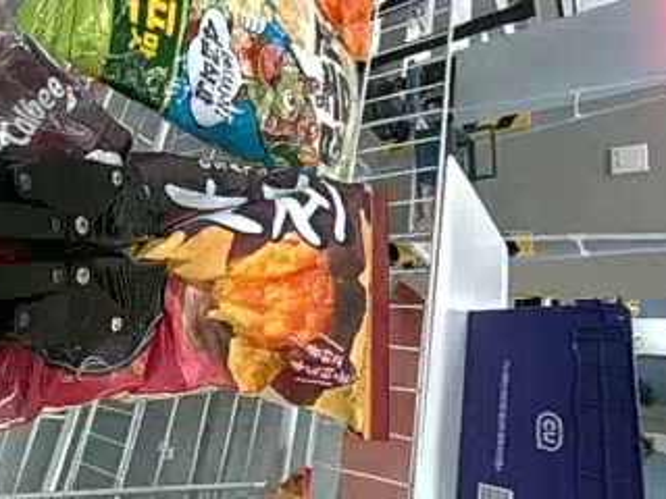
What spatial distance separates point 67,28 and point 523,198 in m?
2.13

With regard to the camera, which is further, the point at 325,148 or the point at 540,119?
the point at 540,119

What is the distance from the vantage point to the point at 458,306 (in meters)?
1.04

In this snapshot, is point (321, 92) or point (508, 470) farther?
point (508, 470)

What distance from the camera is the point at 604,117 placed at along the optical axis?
1.98 metres

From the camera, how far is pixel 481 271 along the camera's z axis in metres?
1.20

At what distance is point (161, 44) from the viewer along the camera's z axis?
199 mm

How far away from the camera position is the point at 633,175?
1849 mm

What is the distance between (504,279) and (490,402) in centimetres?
47.6

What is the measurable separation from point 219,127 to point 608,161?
209.4cm

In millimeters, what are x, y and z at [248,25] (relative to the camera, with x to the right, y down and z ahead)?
(-47, -124, 247)

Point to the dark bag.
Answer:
(282, 300)

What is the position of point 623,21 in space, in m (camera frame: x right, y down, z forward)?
(0.995, -0.783, 1.582)

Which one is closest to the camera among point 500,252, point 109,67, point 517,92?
point 109,67

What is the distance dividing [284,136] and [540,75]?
5.815ft

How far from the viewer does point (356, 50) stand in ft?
1.28

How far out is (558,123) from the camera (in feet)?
6.79

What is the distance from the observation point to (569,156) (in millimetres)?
2014
